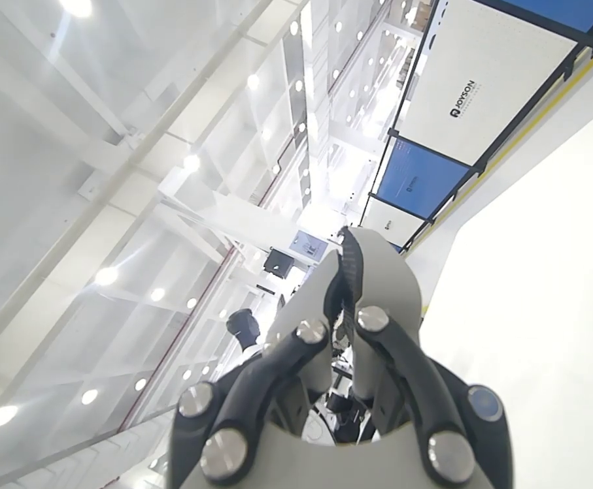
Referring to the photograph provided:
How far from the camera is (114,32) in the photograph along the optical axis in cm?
349.0

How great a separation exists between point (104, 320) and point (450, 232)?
4870 mm

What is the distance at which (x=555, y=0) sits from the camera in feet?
5.197

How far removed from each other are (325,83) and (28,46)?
4718 mm

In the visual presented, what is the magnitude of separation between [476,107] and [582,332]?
2.854m

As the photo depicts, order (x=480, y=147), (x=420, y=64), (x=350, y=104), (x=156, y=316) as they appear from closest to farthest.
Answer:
(x=420, y=64)
(x=480, y=147)
(x=156, y=316)
(x=350, y=104)

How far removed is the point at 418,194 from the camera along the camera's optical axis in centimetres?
377.3

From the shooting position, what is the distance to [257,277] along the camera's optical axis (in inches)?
264.41

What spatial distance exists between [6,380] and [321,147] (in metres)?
5.923

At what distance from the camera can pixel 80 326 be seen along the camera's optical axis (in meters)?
4.421

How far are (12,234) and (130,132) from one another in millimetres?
1591

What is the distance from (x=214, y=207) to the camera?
196.52 inches

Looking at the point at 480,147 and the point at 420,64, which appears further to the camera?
the point at 480,147

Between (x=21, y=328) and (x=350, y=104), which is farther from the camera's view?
(x=350, y=104)

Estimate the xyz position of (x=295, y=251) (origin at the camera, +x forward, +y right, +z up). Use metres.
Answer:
(4.931, 0.083, -0.125)

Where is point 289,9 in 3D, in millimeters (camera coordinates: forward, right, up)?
(4702, -13, 3609)

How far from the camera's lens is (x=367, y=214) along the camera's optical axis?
4.883 metres

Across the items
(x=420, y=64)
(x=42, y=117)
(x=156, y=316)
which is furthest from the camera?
(x=156, y=316)

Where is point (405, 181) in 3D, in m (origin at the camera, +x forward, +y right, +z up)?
(3.684, 1.491, 0.822)

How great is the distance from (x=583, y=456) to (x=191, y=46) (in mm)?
5129

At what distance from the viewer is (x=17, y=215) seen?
134.82 inches

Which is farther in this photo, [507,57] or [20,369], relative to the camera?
[20,369]

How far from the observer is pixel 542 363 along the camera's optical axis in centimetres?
26.0
